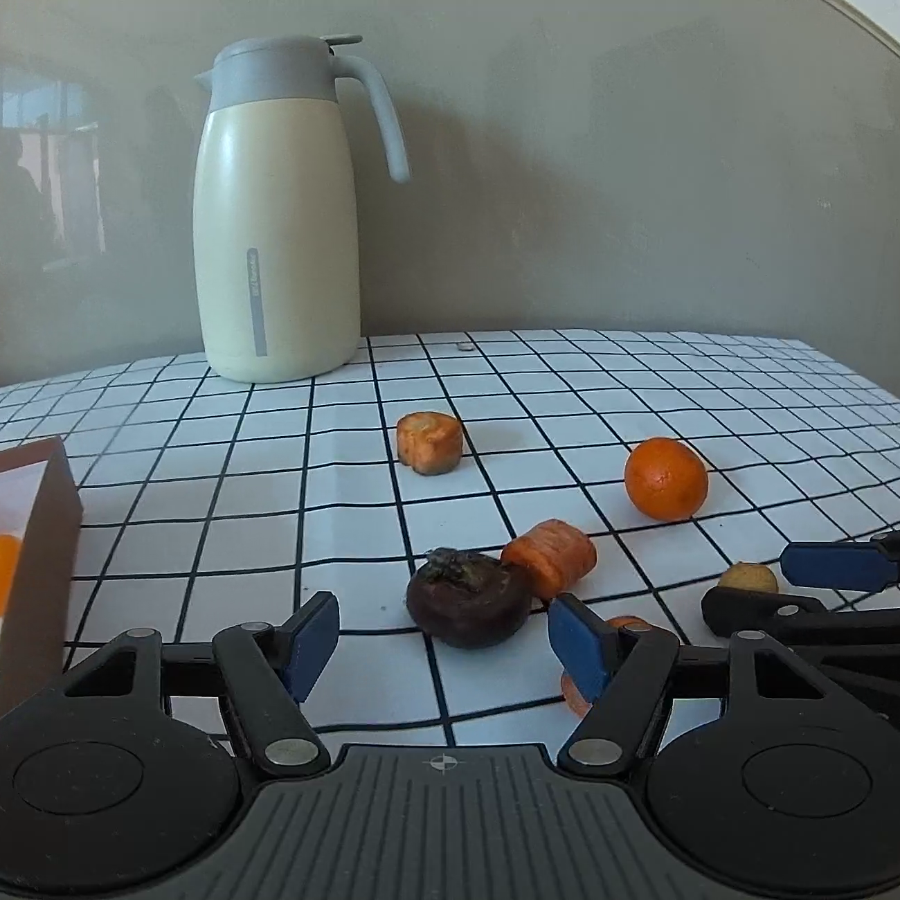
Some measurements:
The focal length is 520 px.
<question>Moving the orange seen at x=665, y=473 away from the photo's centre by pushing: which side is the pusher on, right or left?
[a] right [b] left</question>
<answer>b</answer>
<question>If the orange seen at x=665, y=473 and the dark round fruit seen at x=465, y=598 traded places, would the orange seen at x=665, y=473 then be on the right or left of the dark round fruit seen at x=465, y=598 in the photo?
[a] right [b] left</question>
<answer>b</answer>
